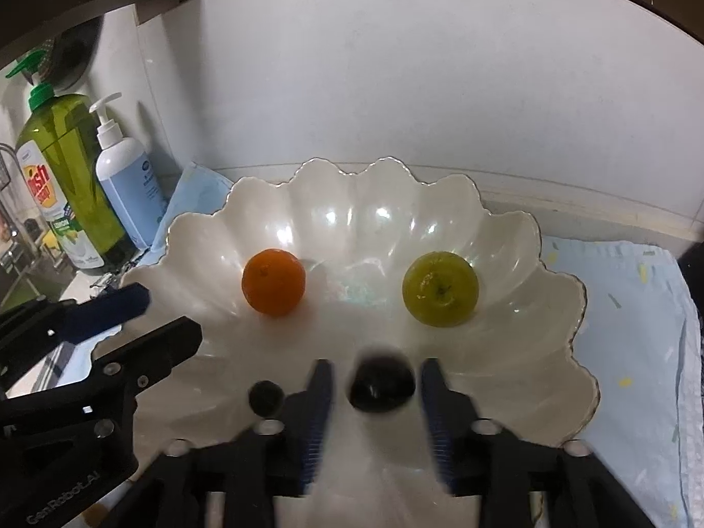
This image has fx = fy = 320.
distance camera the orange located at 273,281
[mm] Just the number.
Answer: 200
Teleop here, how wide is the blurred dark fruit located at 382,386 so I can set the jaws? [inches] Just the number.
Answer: 0.9
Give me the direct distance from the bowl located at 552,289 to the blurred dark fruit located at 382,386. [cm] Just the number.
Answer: 11.4
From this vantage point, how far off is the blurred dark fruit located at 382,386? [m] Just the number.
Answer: 0.105
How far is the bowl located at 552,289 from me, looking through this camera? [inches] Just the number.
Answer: 6.2
